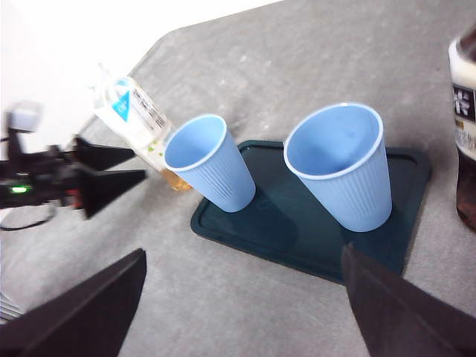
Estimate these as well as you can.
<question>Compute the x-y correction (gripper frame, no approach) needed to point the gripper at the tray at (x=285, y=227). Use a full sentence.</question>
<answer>The in-plane displacement from the gripper axis to the tray at (x=285, y=227) amounts to 4.6 centimetres right and 11.7 centimetres down.</answer>
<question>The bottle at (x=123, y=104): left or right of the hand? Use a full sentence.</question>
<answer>With respect to the fingers, the bottle at (x=123, y=104) is located on the left.</answer>
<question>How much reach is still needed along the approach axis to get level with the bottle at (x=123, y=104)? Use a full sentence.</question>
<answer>The along-axis distance from the fingertips to the bottle at (x=123, y=104) works out to 31.3 centimetres.</answer>
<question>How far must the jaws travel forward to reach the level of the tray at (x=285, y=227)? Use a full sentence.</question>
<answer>Depth-wise, along the approach, the tray at (x=285, y=227) lies in front of the fingers by 22.9 centimetres.</answer>
